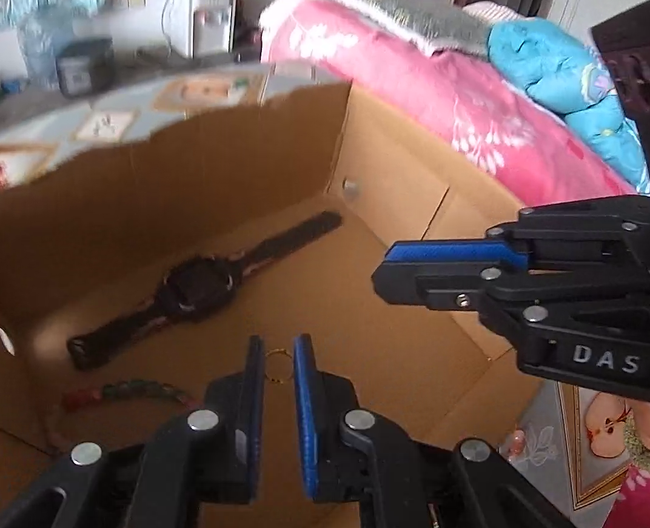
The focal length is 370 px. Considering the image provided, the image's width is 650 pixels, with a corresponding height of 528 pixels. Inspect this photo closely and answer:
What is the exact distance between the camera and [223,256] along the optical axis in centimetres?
25.5

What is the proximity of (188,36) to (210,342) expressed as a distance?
180.0cm

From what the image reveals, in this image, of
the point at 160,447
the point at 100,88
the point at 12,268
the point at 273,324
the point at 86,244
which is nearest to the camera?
the point at 160,447

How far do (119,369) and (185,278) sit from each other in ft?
0.244

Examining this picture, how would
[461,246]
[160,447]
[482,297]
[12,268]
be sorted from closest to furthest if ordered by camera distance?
[160,447], [482,297], [461,246], [12,268]

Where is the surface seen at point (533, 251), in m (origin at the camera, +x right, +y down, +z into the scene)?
(0.092, -0.005, 0.145)

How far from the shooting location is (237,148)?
9.24 inches

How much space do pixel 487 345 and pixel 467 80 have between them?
505 mm

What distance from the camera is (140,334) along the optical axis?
21.5 cm

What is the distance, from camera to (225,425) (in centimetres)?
7.7

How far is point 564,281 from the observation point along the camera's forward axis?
3.85 inches

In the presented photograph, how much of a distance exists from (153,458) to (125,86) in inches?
65.15

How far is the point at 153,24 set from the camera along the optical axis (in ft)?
4.862

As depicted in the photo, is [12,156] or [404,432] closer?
[404,432]

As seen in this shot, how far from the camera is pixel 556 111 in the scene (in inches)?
25.59

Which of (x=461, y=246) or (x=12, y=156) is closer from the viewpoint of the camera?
(x=461, y=246)

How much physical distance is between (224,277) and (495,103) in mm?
528

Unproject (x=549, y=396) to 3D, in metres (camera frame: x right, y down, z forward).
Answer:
(0.188, 0.107, 0.253)

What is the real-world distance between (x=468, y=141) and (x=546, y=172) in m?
0.113

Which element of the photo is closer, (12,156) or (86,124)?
(12,156)

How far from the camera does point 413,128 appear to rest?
0.778ft

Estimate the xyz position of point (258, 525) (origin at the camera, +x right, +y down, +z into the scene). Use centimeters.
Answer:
(-3.1, 14.3, 16.4)

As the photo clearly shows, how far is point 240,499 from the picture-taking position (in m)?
0.066
